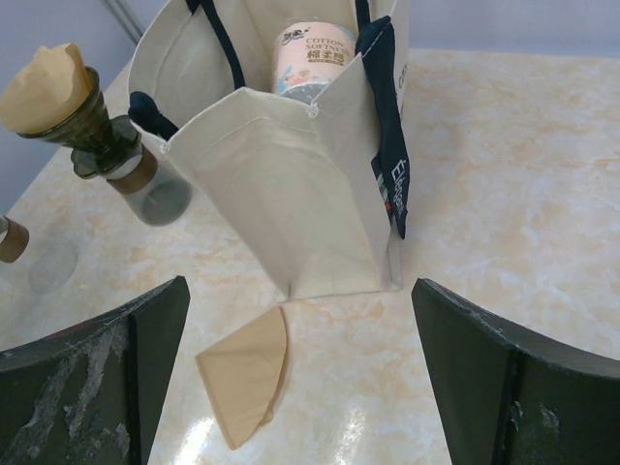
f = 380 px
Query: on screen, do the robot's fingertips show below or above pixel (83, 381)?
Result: above
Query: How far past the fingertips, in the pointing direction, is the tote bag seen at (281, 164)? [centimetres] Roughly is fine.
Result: 16 cm
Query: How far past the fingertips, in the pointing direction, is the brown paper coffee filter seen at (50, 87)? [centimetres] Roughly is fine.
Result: 27 cm
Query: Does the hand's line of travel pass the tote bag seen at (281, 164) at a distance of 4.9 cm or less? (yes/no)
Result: no
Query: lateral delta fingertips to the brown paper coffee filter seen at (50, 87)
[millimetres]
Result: left: 254 mm
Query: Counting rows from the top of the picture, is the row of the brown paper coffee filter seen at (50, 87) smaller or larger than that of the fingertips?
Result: smaller
